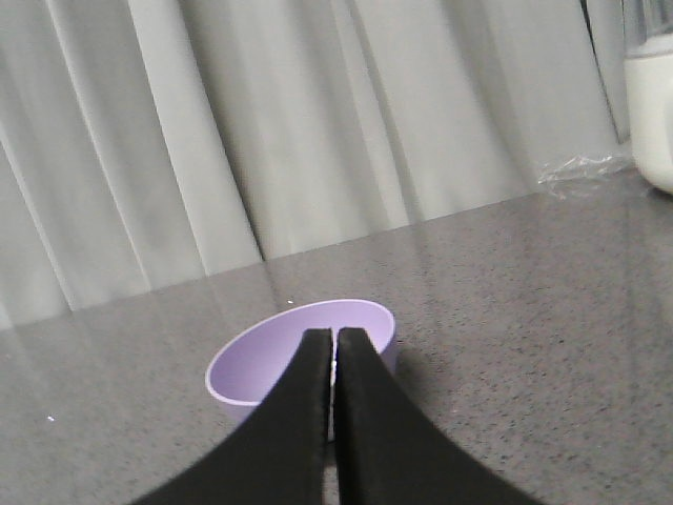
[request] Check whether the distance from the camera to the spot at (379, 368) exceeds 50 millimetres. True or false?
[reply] true
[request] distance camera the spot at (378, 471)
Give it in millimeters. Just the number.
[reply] 66
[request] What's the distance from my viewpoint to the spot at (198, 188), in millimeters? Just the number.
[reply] 782
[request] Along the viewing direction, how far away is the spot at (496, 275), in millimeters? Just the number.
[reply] 525
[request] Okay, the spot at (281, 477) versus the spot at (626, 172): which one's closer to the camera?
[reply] spot at (281, 477)
